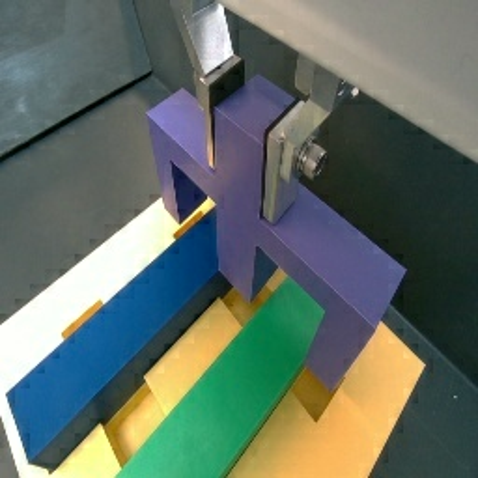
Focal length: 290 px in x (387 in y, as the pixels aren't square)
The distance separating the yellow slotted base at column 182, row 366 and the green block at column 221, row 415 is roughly 0.048 m.
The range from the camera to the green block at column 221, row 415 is 0.166 m.
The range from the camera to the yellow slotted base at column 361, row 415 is 0.190 m.
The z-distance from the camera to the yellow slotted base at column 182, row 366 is 0.204 m.
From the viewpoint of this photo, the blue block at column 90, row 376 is 0.175 m away.
